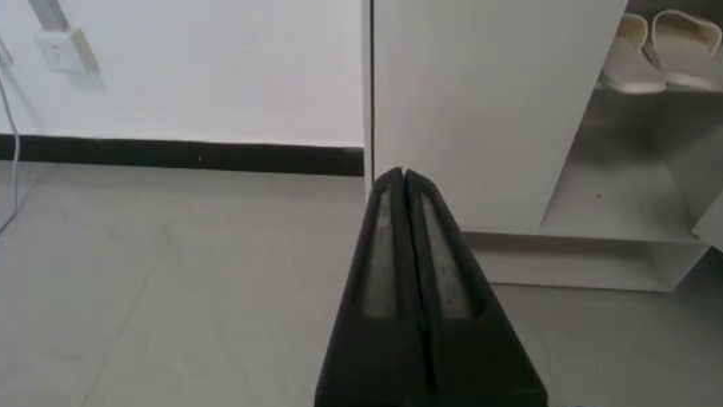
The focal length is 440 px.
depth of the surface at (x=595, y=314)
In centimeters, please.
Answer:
72.3
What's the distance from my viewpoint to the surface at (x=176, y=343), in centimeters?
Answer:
69.4
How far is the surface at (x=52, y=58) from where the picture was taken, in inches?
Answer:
31.4
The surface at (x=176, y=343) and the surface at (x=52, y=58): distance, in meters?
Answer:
0.565
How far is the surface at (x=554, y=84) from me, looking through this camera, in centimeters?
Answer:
48.4
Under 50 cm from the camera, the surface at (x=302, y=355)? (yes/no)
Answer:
No
